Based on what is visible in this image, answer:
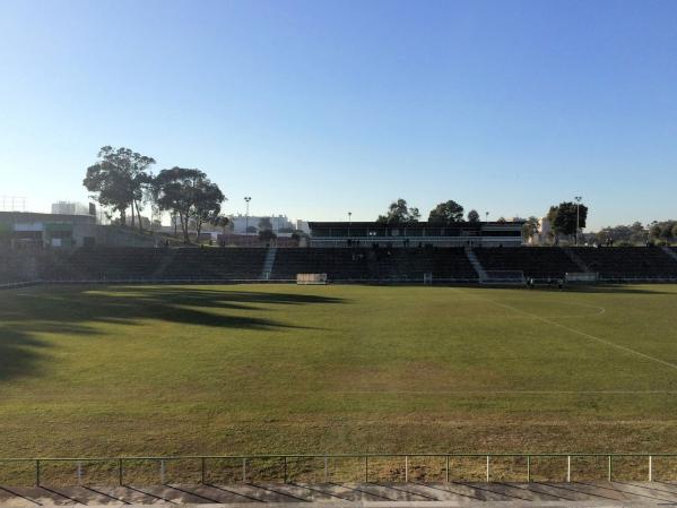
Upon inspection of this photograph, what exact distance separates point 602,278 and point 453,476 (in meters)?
70.5

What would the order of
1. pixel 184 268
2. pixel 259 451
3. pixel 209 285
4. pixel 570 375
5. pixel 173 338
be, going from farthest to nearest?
pixel 184 268, pixel 209 285, pixel 173 338, pixel 570 375, pixel 259 451

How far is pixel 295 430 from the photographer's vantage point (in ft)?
44.3

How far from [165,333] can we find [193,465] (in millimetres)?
17758

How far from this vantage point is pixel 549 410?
15124mm

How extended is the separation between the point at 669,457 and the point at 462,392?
20.9 ft

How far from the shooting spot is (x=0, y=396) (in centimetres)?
1616

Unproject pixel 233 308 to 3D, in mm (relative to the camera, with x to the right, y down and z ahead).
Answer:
(-8564, 4432, 39426)

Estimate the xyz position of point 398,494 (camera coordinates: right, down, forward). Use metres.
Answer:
(1.22, 4.92, 9.89)

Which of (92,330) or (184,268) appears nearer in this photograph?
(92,330)

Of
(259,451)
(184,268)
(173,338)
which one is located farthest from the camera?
(184,268)

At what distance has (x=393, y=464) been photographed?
38.1 ft

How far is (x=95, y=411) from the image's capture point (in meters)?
14.9

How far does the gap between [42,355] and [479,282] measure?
58583 mm

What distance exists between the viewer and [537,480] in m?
10.8

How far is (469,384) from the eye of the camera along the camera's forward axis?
1782cm

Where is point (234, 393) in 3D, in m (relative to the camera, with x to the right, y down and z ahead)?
(-3.60, 4.82, 16.78)

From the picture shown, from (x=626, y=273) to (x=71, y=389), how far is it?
77.2 metres

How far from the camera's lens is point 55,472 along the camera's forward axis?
36.5 ft

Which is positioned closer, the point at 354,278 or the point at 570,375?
the point at 570,375

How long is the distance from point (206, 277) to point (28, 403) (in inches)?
2254

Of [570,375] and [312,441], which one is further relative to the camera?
[570,375]

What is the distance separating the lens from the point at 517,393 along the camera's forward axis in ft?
55.1
